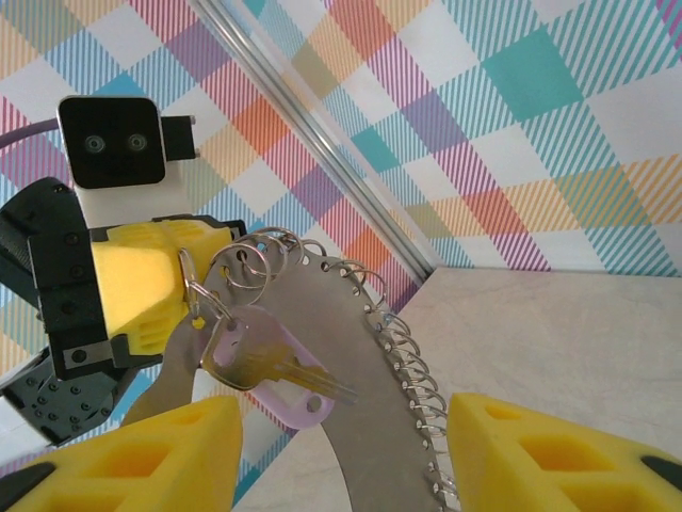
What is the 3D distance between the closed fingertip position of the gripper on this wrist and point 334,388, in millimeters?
50

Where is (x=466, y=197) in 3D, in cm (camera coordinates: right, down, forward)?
(21.6, -9.9, 69.3)

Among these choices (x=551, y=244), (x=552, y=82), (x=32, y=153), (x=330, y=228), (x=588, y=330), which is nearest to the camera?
(x=552, y=82)

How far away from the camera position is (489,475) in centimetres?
6.8

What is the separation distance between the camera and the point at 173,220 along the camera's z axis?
193 mm

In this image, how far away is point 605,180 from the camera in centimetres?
48.6

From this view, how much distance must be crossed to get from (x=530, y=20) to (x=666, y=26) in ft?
0.38

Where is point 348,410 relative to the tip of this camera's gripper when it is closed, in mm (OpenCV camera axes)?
(3, 18, 54)

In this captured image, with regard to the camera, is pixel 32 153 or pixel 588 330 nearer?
pixel 588 330

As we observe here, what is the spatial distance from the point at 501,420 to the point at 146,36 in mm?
877

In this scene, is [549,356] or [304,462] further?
[304,462]

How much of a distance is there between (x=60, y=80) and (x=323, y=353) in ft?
2.59

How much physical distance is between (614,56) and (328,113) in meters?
0.50

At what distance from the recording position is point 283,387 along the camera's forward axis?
139mm

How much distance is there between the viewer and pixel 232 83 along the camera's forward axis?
31.87 inches

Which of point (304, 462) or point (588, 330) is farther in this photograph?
point (304, 462)

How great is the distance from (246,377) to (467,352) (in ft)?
1.90

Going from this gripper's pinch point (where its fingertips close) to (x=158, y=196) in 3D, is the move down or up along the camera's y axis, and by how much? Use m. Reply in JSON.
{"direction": "up", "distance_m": 0.065}

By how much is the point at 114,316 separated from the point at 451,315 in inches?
26.66

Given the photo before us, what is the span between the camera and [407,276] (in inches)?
38.47

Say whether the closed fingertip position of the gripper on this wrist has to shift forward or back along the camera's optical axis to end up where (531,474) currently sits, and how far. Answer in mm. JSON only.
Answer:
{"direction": "back", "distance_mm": 33}

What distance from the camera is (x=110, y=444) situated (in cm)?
7.0

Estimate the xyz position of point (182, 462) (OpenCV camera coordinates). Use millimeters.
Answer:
(-24, 32, 64)

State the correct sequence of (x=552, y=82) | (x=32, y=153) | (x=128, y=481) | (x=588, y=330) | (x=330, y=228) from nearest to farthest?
(x=128, y=481) < (x=552, y=82) < (x=588, y=330) < (x=32, y=153) < (x=330, y=228)

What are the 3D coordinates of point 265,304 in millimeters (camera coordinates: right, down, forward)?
(-23, 15, 135)

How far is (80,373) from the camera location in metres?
0.19

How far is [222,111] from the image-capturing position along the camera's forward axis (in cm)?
80.2
